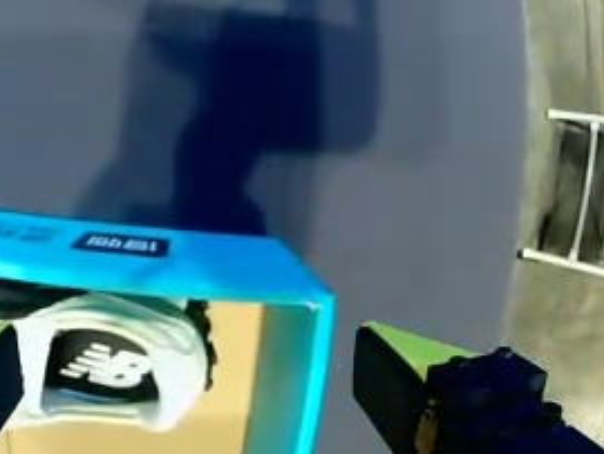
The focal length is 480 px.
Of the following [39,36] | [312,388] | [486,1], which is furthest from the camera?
[486,1]

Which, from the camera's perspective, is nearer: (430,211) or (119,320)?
(119,320)

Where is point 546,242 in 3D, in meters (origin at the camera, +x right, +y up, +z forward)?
(0.803, -0.079, 1.397)

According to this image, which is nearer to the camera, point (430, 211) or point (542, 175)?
point (430, 211)

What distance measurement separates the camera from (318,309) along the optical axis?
9.07 inches

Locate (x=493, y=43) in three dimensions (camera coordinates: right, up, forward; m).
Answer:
(0.184, 0.157, 0.388)

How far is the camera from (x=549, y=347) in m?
1.483

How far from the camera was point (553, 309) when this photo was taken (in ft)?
4.773

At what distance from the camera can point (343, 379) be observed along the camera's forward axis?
0.399 metres

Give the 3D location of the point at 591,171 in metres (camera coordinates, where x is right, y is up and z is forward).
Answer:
(0.935, 0.129, 1.298)

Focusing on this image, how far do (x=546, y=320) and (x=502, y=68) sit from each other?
1.337 m

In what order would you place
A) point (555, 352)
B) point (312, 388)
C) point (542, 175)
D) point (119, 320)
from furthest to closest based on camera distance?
point (555, 352)
point (542, 175)
point (119, 320)
point (312, 388)

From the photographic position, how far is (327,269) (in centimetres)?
37.9

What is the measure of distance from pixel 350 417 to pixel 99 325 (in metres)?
0.251

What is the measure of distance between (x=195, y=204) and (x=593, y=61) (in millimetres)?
1613

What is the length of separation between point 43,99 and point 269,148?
0.581 ft

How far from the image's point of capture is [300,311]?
0.870 feet

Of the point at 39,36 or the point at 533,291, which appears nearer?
the point at 39,36

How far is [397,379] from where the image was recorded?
0.099 meters

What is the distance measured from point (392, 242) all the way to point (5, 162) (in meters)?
0.316

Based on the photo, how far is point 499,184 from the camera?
40.9cm

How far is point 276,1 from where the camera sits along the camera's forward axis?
336mm

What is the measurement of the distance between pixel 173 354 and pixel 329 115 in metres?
0.211
